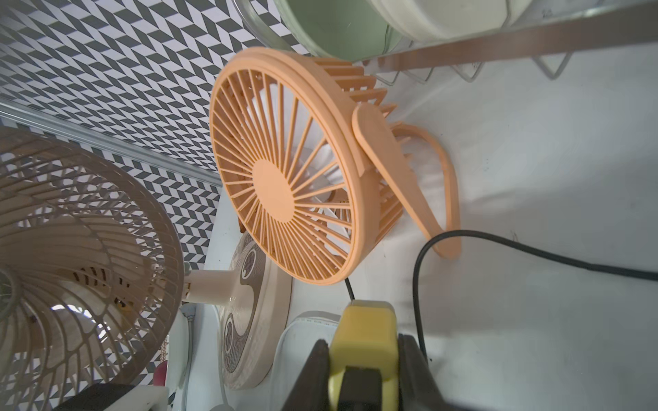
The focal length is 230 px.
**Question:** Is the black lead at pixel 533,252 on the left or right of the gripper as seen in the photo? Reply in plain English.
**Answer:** Going by the photo, right.

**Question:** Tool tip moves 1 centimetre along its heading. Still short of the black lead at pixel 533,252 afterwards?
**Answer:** yes

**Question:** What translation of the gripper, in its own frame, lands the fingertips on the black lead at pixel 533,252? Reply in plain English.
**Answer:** It's 8.7 cm right, 2.4 cm up and 2.5 cm forward in the gripper's frame.

